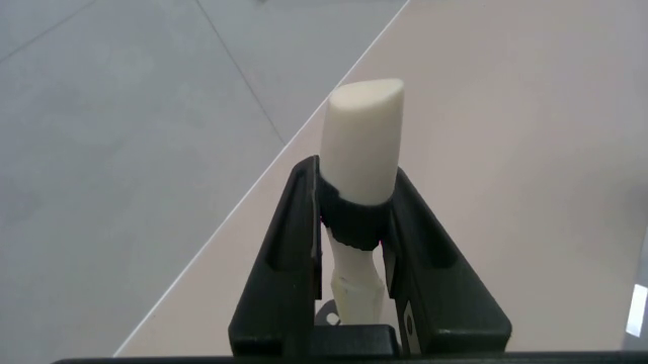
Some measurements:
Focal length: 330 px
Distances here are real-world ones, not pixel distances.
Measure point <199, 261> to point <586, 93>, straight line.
31.9 in.
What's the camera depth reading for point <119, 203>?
19.9 in.
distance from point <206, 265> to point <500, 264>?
19.9 in.
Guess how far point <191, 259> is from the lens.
24.9 in.
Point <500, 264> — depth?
18.0 in.
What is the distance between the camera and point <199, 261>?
25.1 in.
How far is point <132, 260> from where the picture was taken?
21.3 in.
